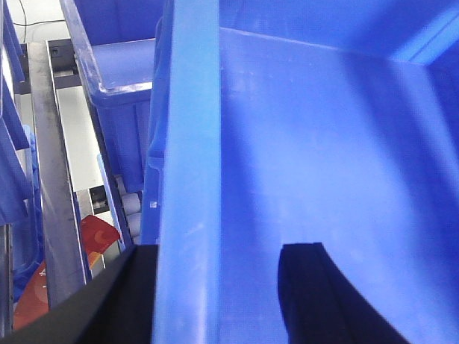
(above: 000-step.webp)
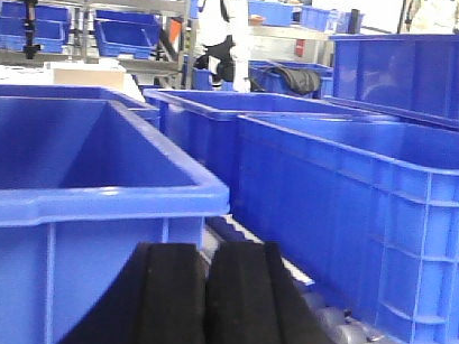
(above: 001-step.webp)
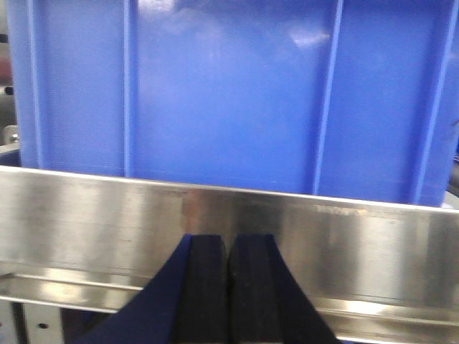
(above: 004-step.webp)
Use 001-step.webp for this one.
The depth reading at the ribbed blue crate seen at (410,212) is 0.489 meters.
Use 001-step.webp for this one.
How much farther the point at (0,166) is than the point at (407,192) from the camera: 0.192 meters.
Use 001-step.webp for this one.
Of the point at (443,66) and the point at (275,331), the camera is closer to the point at (275,331).
